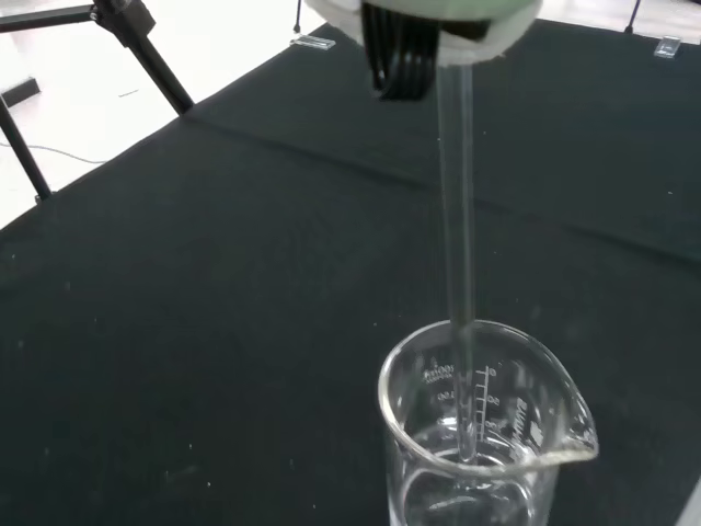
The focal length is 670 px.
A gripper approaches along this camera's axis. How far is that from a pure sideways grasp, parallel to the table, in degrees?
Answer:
41°
